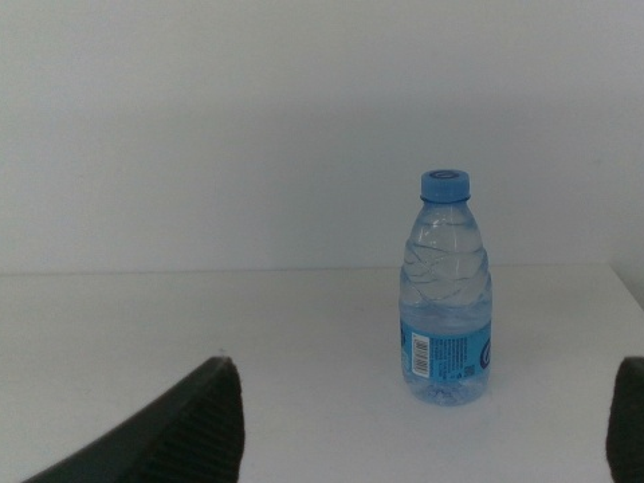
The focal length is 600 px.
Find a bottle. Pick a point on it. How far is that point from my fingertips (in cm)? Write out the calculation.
Where the fingertips would meet: at (423, 408), depth: about 11.9 cm
Bottle: at (446, 286), depth: about 39.4 cm
Forward = object depth - fingertip depth = 39.4 - 11.9 = 27.5 cm
Right of the fingertips: about 3.2 cm
Down from the fingertips: about -0.5 cm
Straight-line distance = sqrt(forward^2 + right^2 + down^2) = sqrt(27.5^2 + 3.2^2 + (-0.5)^2) = 27.7 cm
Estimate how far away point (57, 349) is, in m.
0.514
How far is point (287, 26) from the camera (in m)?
0.550
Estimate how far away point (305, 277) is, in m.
0.637
